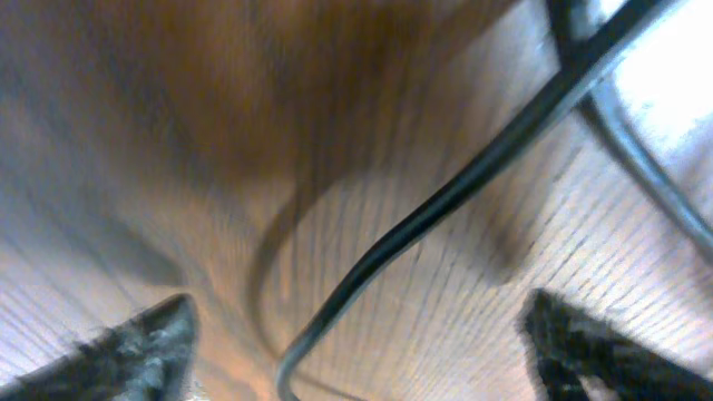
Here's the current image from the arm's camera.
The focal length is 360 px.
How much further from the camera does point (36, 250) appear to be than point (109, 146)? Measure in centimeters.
~2.3cm
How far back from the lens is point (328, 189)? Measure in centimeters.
~7.8cm
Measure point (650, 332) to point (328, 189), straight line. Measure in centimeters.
~12.9cm
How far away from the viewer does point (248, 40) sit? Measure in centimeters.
~5.6cm
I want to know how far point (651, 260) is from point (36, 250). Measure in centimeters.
~16.2cm
